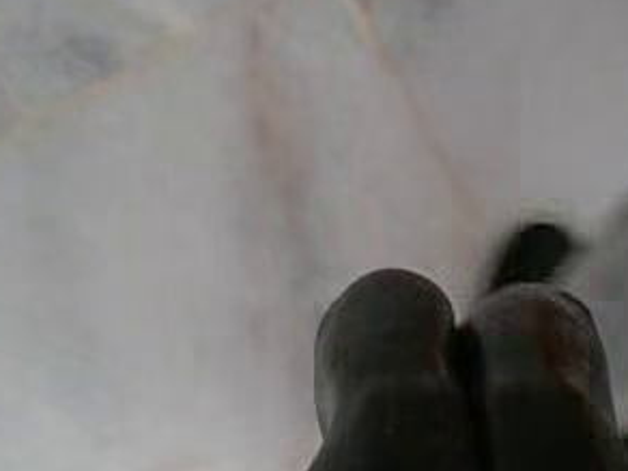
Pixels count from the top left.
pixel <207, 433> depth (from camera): 0.622 m.
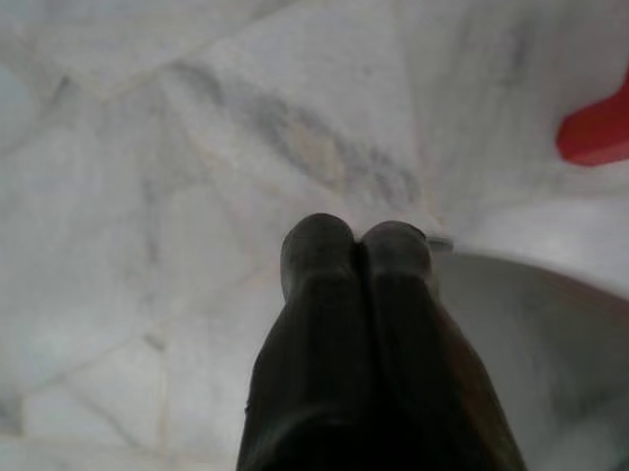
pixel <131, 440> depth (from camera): 0.650 m.
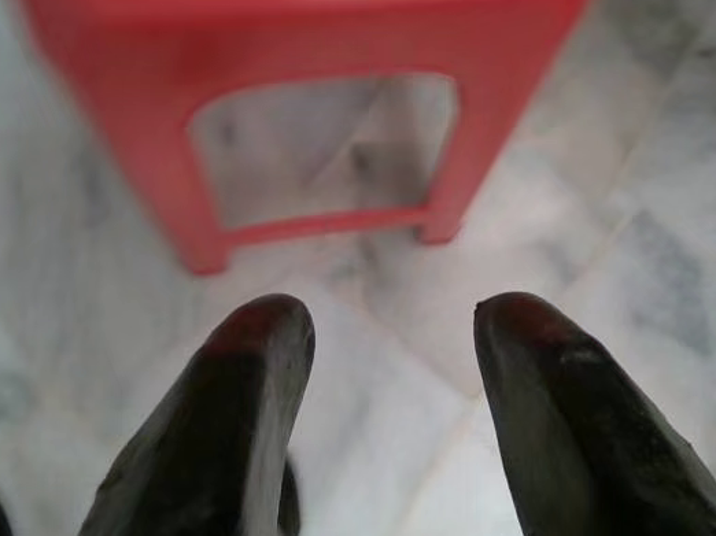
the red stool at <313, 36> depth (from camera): 0.229 m.
